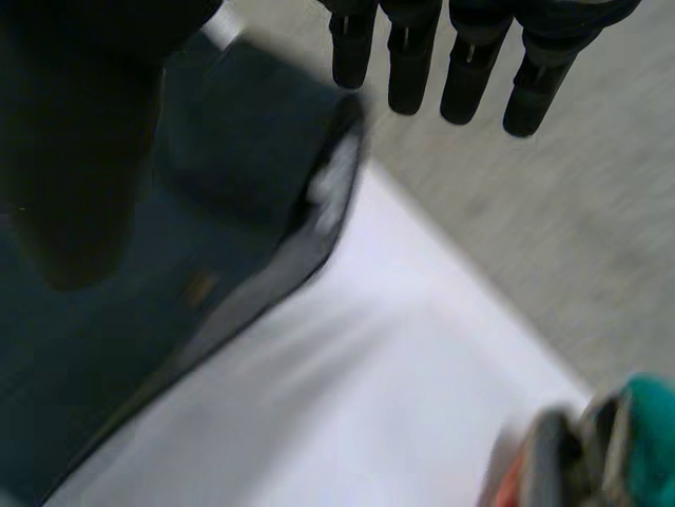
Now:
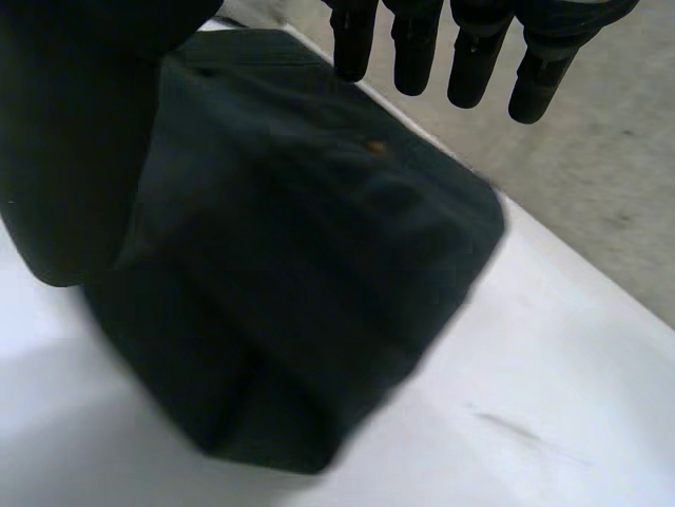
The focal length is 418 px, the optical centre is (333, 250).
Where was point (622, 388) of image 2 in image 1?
[381, 376]
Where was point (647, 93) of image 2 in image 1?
[501, 89]
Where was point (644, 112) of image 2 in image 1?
[498, 108]
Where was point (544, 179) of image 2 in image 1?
[413, 165]
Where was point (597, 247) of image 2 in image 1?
[454, 236]
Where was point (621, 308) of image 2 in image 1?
[452, 297]
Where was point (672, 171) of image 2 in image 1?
[517, 167]
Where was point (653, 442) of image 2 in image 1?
[379, 426]
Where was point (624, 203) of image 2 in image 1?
[478, 195]
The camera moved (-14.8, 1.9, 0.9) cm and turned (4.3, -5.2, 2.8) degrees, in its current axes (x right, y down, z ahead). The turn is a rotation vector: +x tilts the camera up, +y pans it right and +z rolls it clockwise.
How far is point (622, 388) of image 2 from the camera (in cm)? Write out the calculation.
In image 1: (381, 376)
Lens distortion: small
With the camera's turn undone = (381, 376) rotated by (-4.3, 5.2, -2.8) degrees = (429, 410)
Disparity in x = 429 - 622 = -193 px
Pixels from centre = 429 - 333 = 96 px
Depth = (focal length * move right - pixels from centre * move ahead) / disparity = (418 * (-14.8) - 96 * 0.9) / (-193) = (-6186.4 - 86.4) / (-193) = -6272.8 / (-193) = 32.5 cm
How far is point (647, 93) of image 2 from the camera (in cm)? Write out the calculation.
In image 1: (501, 89)
Lens distortion: small
With the camera's turn undone = (501, 89) rotated by (-4.3, 5.2, -2.8) degrees = (534, 109)
Disparity in x = 534 - 647 = -113 px
Pixels from centre = 534 - 333 = 201 px
Depth = (focal length * move right - pixels from centre * move ahead) / disparity = (418 * (-14.8) - 201 * 0.9) / (-113) = (-6186.4 - 180.9) / (-113) = -6367.3 / (-113) = 56.3 cm
